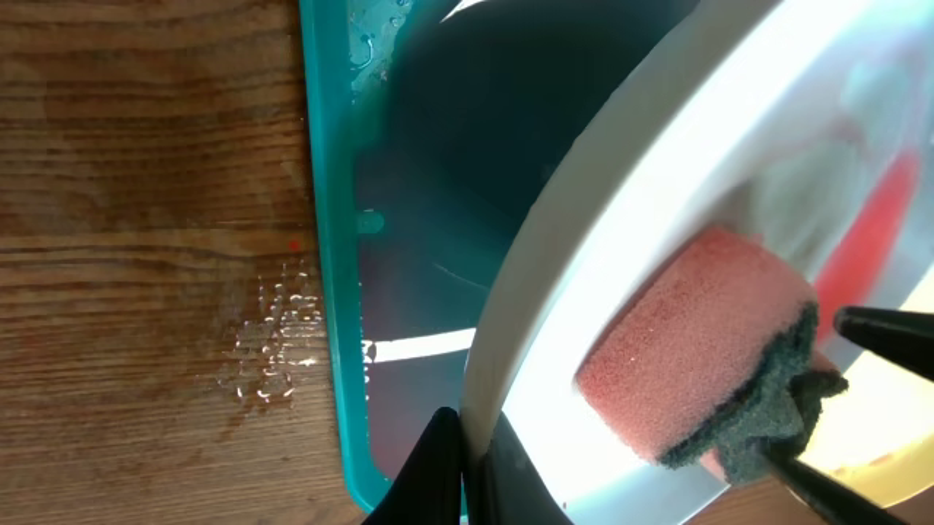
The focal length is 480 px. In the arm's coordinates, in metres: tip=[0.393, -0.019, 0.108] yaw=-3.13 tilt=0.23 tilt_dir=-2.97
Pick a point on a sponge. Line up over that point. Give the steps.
Sponge: pixel (705, 384)
Spot straight below the gripper: (406, 237)
Gap right in the picture ≈ 0.052 m
Gap up in the picture ≈ 0.005 m (measured parallel to the ground, though from here the point appears below the landing spot)
Picture right, in the arm's axes = (cos(yaw), sin(yaw)) = (cos(-3.13), sin(-3.13)) = (-1.000, -0.012)
Picture up, in the arm's axes = (-sin(yaw), cos(yaw)) = (0.012, -1.000)
Move = gap right · picture right + gap up · picture up = 0.052 · (-1.000, -0.012) + 0.005 · (0.012, -1.000) = (-0.052, -0.006) m
Target = tip + move = (0.393, -0.019) + (-0.052, -0.006) = (0.341, -0.025) m
Distance to move = √((-0.052)² + (-0.006)²) = 0.052 m
Already lined up (within 0.02 m)? 0.052 ≥ 0.02, so no
